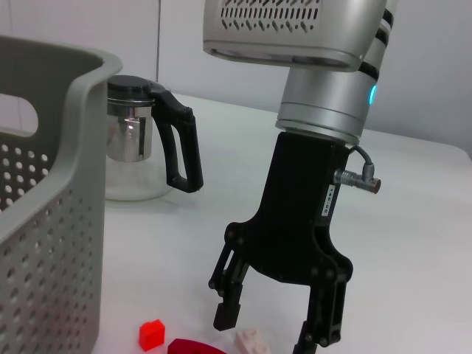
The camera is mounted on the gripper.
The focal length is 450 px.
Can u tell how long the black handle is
111 mm
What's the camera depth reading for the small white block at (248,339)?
327 mm
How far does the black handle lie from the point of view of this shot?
460 mm
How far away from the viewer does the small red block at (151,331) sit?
315 mm
